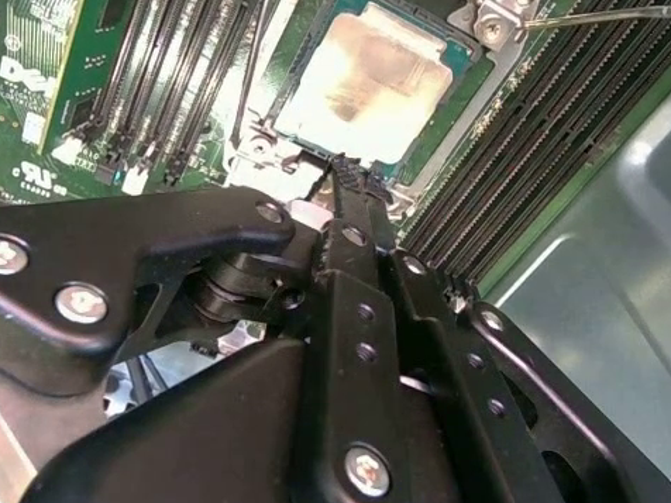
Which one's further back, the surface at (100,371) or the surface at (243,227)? The surface at (243,227)
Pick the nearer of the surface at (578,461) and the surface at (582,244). The surface at (578,461)
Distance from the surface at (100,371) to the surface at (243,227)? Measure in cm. 4.4 cm
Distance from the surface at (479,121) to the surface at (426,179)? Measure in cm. 2.7 cm
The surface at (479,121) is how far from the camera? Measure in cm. 19.4 cm
